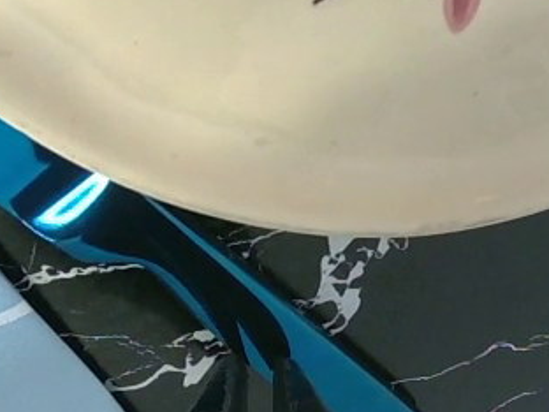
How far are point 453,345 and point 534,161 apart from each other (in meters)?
0.060

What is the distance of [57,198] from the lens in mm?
117

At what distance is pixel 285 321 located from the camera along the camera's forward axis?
14.6cm

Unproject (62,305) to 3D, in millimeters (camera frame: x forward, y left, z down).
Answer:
(132, 41, 19)

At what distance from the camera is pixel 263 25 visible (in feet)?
0.343

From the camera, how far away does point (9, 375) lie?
0.136m

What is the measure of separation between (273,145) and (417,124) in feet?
0.083

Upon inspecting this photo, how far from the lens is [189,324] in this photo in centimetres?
14.3

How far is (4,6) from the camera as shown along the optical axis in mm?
93

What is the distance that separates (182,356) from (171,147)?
5.6 cm

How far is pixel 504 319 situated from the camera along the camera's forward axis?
0.169m

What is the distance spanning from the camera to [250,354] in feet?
0.491

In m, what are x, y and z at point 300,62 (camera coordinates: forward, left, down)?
(0.109, -0.004, -0.022)

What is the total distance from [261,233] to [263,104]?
0.033 meters

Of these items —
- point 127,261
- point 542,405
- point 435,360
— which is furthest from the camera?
point 542,405

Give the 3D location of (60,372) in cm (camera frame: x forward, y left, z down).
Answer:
(13.9, 4.4, 3.4)

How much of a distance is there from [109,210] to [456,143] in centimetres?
6.2

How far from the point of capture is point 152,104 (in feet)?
0.346

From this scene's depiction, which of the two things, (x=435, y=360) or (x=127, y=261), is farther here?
(x=435, y=360)

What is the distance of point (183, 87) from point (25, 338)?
62 mm

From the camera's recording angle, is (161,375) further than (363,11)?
Yes

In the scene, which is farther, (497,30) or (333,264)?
(333,264)

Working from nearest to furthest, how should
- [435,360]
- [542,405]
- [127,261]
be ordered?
[127,261], [435,360], [542,405]
